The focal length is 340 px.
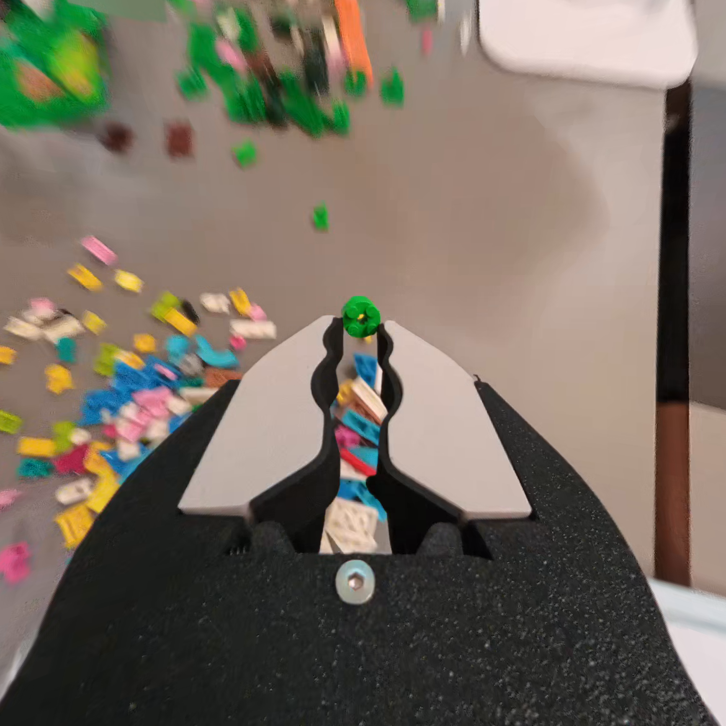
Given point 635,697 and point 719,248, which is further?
point 719,248

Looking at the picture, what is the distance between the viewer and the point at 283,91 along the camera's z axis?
224mm

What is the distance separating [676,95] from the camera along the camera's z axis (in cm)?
25.3

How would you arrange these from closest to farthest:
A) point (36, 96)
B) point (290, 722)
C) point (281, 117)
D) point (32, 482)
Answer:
point (290, 722) → point (36, 96) → point (32, 482) → point (281, 117)

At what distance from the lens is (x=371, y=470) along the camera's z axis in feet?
0.59

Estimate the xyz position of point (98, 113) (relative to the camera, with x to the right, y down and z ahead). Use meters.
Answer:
(-0.178, -0.168, 0.217)

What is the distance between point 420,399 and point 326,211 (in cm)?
17.1

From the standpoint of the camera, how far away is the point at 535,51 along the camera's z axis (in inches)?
9.62

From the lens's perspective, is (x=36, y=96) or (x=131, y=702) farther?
(x=36, y=96)

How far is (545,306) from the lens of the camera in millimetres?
215

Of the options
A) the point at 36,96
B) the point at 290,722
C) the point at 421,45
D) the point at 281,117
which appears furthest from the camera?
the point at 421,45

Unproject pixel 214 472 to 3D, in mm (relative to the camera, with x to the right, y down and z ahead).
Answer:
(-30, 22, 70)

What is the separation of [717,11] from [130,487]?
1.643 feet

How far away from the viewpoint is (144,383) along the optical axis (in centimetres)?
18.3

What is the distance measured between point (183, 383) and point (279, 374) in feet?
0.39

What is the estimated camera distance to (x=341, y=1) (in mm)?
230

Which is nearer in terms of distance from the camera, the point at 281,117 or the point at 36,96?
the point at 36,96

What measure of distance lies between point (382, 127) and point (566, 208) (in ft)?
0.46

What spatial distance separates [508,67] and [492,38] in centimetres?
2.6

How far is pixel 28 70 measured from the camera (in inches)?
5.76

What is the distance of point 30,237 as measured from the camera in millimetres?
200

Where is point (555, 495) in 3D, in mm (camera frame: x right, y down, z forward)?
(37, 26, 67)

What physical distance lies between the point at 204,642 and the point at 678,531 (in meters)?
0.26
